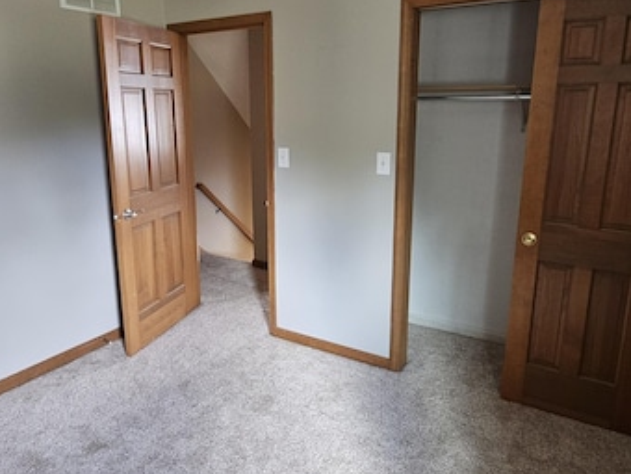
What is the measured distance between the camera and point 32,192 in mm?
2414

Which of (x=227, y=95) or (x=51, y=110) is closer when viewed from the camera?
(x=51, y=110)

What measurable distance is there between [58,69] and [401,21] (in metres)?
1.87

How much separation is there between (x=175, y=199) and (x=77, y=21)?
4.02ft

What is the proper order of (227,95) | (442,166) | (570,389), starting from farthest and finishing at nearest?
(227,95)
(442,166)
(570,389)

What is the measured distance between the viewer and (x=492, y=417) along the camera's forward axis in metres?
2.32

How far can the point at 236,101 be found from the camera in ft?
14.3

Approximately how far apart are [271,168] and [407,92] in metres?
0.93

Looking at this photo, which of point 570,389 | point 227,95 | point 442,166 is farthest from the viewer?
point 227,95

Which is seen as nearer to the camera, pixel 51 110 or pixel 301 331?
pixel 51 110

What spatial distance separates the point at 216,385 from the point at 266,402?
32 centimetres

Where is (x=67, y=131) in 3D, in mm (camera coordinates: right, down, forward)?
(-1424, -617, 2511)

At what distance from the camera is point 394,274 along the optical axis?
253 centimetres

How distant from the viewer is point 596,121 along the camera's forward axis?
1911mm

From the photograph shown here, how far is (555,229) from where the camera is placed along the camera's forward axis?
211cm

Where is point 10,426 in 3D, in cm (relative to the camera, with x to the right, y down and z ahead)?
(-147, 90, 222)

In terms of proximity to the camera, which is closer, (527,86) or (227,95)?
(527,86)

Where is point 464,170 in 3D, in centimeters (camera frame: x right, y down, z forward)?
(92, -43, 281)

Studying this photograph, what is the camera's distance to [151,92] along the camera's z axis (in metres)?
2.73

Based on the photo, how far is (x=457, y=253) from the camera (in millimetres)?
2984

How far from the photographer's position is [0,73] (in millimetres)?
2171

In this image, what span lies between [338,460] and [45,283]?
6.08 feet

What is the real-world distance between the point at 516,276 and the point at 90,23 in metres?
2.71
